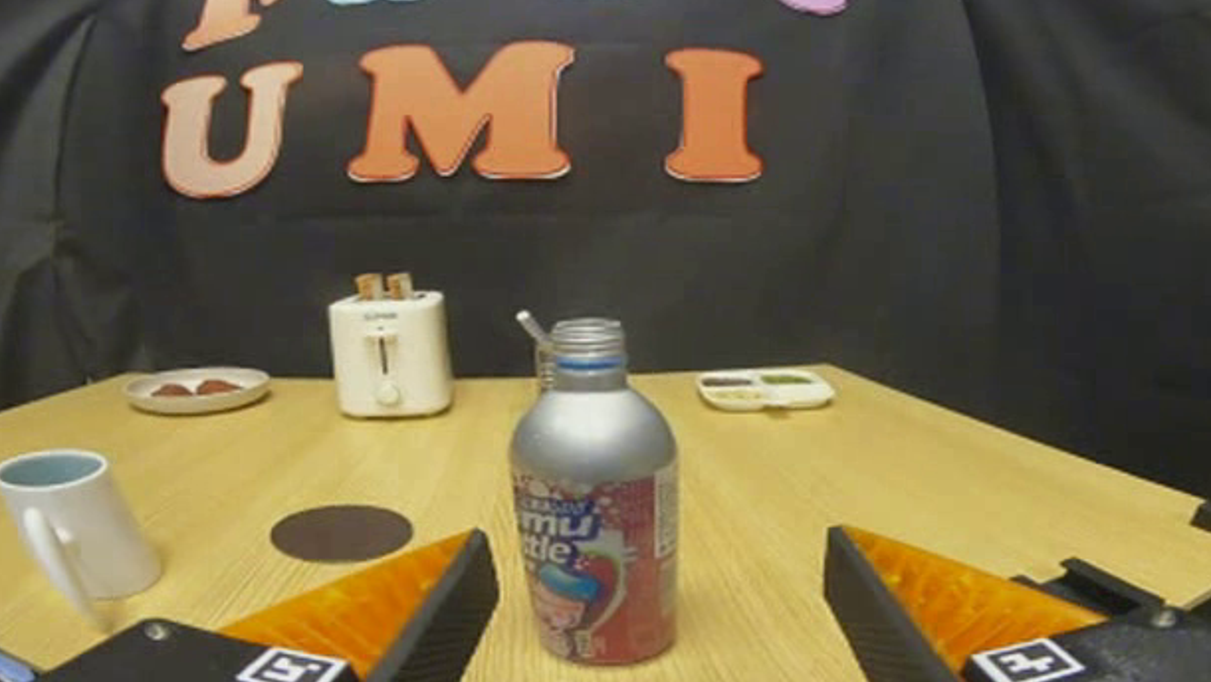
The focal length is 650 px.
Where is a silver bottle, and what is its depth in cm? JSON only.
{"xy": [597, 502], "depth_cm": 23.6}
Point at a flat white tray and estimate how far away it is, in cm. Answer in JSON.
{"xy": [764, 389], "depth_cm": 78.8}
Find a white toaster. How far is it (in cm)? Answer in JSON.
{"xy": [389, 353], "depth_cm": 69.3}
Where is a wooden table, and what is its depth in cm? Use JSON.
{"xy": [896, 510], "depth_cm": 42.4}
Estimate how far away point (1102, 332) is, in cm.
83.1
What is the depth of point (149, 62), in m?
0.777
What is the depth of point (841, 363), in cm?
105.4
